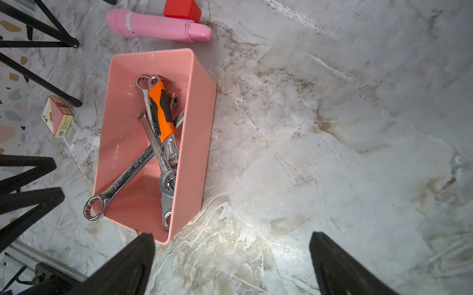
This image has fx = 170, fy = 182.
The depth of the storage box near (133, 210) is 0.27 m.
The horizontal offset in the image from the tool tip to the storage box near (133, 210) is 0.16 m left.
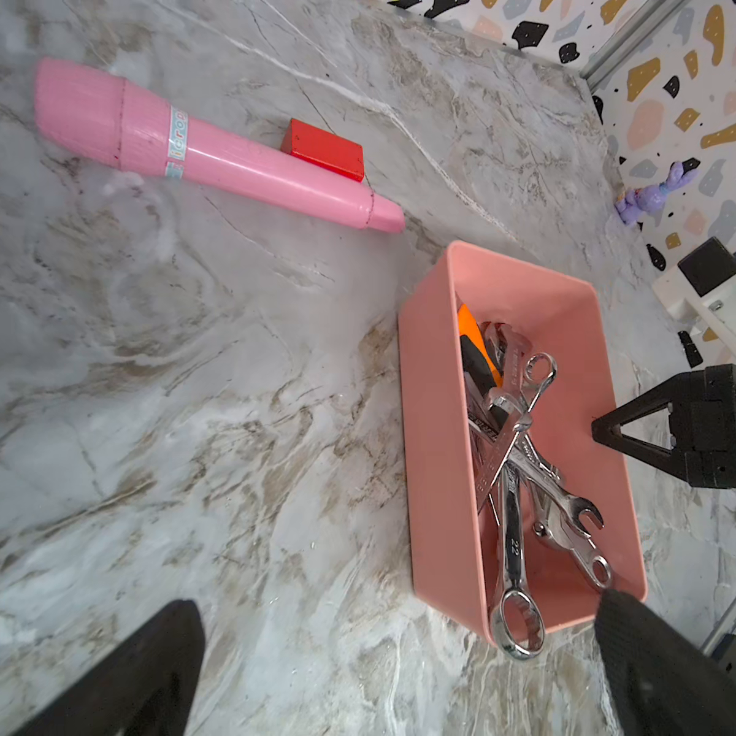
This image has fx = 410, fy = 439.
The depth of the storage box near (507, 289) is 0.33 m.
The horizontal offset in the image from the tool tip to the storage box near (507, 289) is 0.08 m right.
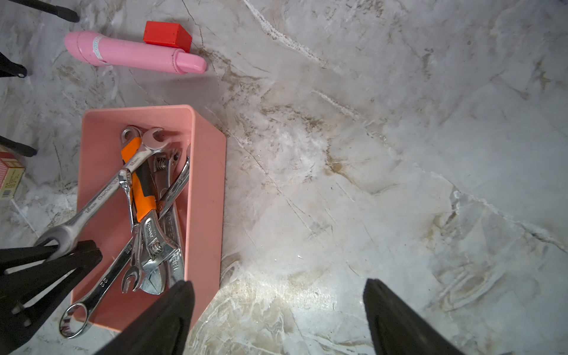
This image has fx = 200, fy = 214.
The depth of the red block is 0.28 m.
The horizontal offset in the image from the tool tip to the red block is 0.17 m left.
